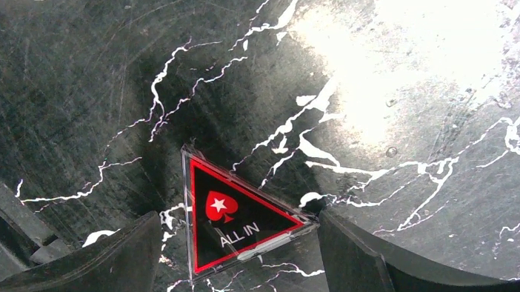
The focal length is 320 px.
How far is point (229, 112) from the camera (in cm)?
13.4
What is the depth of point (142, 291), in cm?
11.8
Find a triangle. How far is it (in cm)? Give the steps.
Pixel: (242, 223)
Opposite edges: (188, 215), (293, 210)
Size in pixels = sqrt((293 - 188)**2 + (215 - 210)**2) = 105 px
Actual size ~ 4.9 cm
Distance = focal length * actual size / size in pixels = 320 * 4.9 / 105 = 14.9 cm
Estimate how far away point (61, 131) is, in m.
0.139
